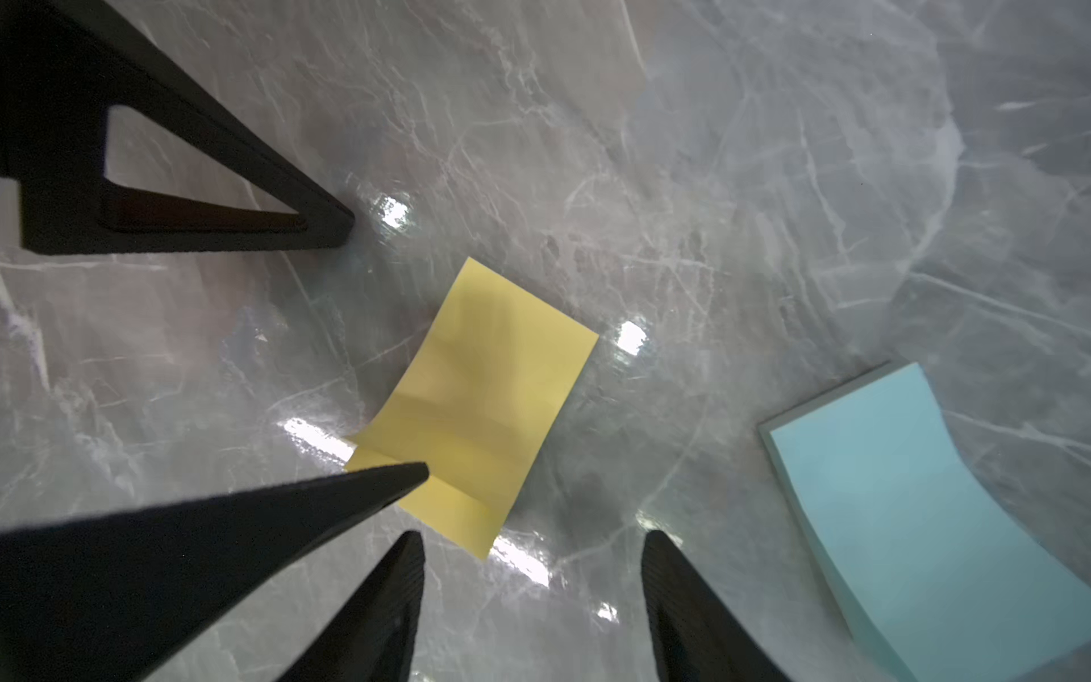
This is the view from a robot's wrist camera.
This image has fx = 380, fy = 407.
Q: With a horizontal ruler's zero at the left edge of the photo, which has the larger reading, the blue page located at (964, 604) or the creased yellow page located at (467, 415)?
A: The blue page.
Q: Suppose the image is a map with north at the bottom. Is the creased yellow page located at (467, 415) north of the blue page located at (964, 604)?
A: No.
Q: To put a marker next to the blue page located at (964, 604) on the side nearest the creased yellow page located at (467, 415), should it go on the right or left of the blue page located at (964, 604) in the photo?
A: Left.
